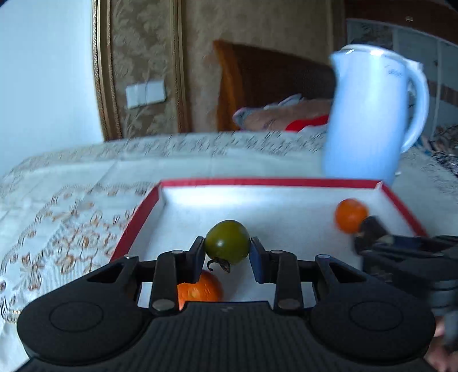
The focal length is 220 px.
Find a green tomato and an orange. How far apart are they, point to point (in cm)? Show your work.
Green tomato: pixel (226, 244), depth ≈ 14.2 cm
Orange: pixel (350, 213), depth ≈ 20.9 cm
Offset in the image plane ≈ 13.8 cm
Depth offset = 20.9 - 14.2 = 6.7 cm
Total distance = √(offset in the image plane² + depth offset²) = √(13.8² + 6.7²) = 15.3 cm
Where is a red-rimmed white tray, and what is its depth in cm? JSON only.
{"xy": [290, 213], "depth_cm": 25.6}
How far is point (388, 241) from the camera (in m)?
0.16
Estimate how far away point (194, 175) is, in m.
0.35
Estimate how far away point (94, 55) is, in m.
0.58
